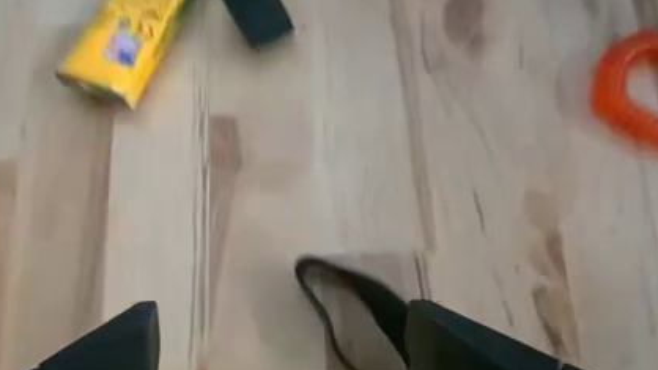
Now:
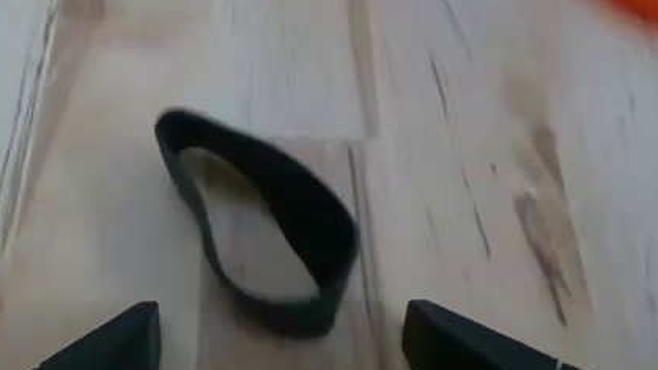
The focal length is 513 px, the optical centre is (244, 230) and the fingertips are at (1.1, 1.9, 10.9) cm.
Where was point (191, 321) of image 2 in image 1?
out of view
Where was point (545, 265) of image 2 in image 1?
[552, 336]
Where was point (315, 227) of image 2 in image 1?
[398, 323]
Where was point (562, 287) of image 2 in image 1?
[563, 351]
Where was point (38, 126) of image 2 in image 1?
[210, 255]
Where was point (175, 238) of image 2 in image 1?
[308, 331]
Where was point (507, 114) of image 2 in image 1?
[528, 225]
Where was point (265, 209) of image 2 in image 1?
[363, 308]
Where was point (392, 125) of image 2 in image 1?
[445, 240]
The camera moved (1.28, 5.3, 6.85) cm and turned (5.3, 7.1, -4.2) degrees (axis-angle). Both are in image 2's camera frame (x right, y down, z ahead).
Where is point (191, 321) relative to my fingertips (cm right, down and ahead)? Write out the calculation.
Match in image 1: out of view, so can't triangulate
Depth by eye ~ 11.2 cm
Right of the camera = (x - centre x) * depth / focal length = (191 - 244) * 11.2 / 513 = -1.2 cm
Down from the camera = (y - centre y) * depth / focal length = (321 - 230) * 11.2 / 513 = 2.0 cm
Offset = (right, down, depth) - fingertips = (-1.2, 2.0, 11.2) - (1.1, 1.9, 10.9) = (-2.3, 0.1, 0.3) cm
Would the fingertips close on that exact spot? maybe
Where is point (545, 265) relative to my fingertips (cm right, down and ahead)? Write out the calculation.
Match in image 1: (552, 336)
Lens distortion: small
With the camera's turn undone = (552, 336) rotated by (-5.3, -7.1, 4.2) degrees = (468, 398)
Disparity in y = 398 - 265 = 133 px
Pixels from centre = 398 - 230 = 168 px
Depth = (focal length * move down - pixels from centre * move ahead) / disparity = (513 * 5.3 - 168 * 6.85) / 133 = (2718.9 - 1150.8) / 133 = 1568.1 / 133 = 11.8 cm
Right of the camera = (x - centre x) * depth / focal length = (545 - 244) * 11.8 / 513 = 6.9 cm
Down from the camera = (y - centre y) * depth / focal length = (265 - 230) * 11.8 / 513 = 0.8 cm
Offset = (right, down, depth) - fingertips = (6.9, 0.8, 11.8) - (1.1, 1.9, 10.9) = (5.8, -1.1, 0.9) cm
Would the fingertips close on that exact spot? no
